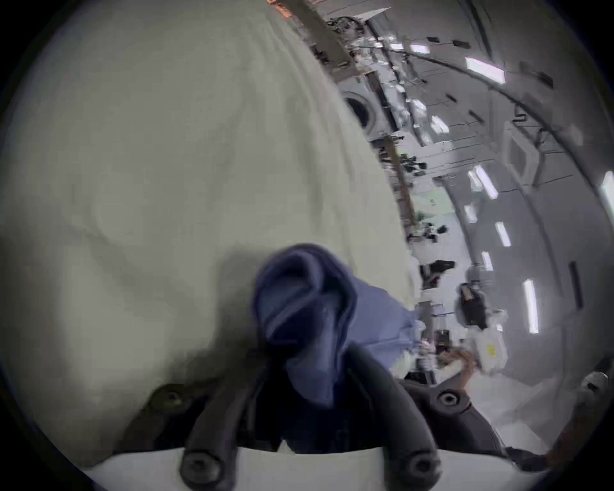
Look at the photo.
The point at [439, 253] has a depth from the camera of 15 feet.
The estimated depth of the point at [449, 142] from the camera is 16 feet.
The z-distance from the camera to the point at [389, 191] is 3 feet.
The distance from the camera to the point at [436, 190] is 15 feet.
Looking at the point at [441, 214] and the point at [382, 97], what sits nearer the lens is the point at [382, 97].
